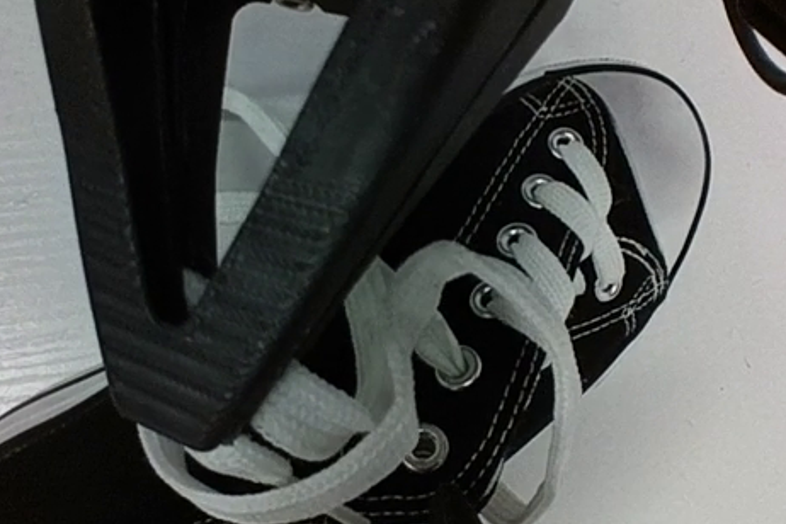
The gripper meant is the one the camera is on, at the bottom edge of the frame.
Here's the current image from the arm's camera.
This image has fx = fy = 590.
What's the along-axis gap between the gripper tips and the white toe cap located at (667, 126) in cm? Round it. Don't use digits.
ten centimetres

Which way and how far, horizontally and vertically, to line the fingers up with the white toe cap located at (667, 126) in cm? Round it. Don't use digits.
right by nine centimetres / up by four centimetres

